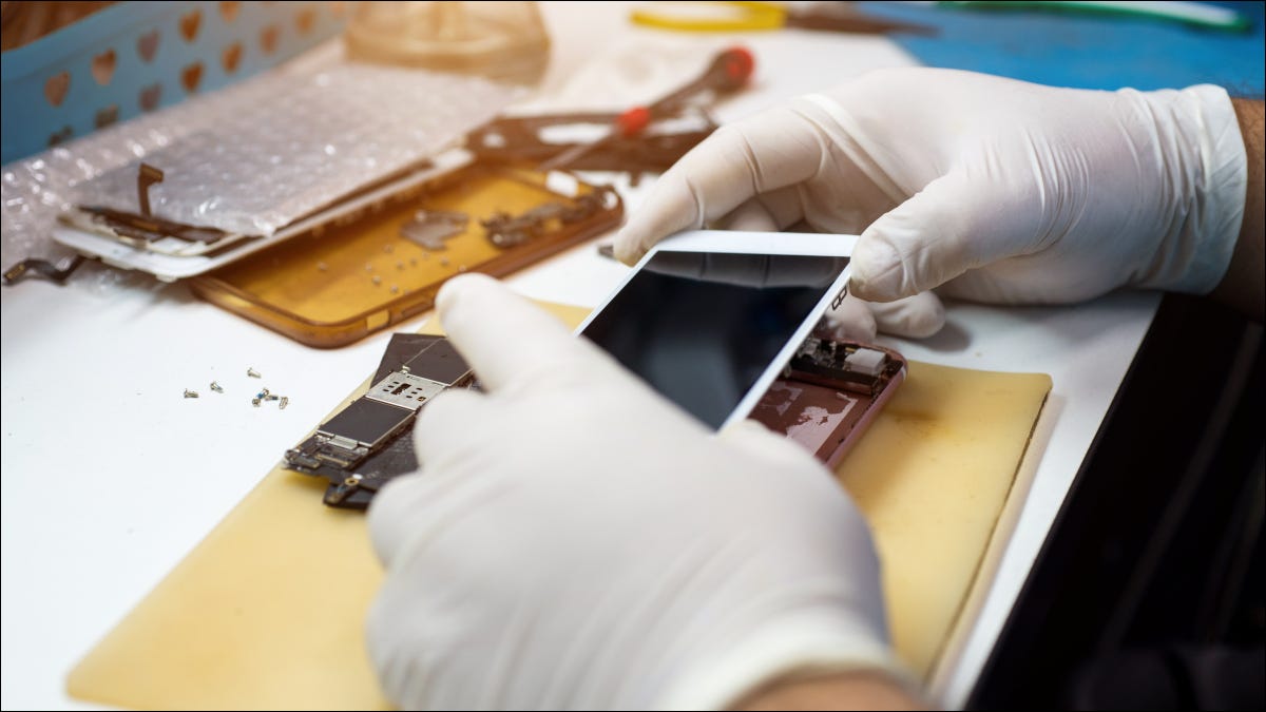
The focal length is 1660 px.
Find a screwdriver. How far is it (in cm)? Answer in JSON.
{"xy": [669, 106], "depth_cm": 73.3}
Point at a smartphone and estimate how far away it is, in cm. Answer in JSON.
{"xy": [720, 314], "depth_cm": 48.5}
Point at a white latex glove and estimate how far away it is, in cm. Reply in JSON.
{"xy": [980, 185], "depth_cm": 51.5}
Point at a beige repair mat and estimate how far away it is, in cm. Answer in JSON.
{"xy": [325, 558], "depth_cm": 44.7}
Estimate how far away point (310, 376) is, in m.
0.537
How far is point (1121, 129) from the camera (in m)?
0.561
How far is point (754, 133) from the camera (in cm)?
55.2
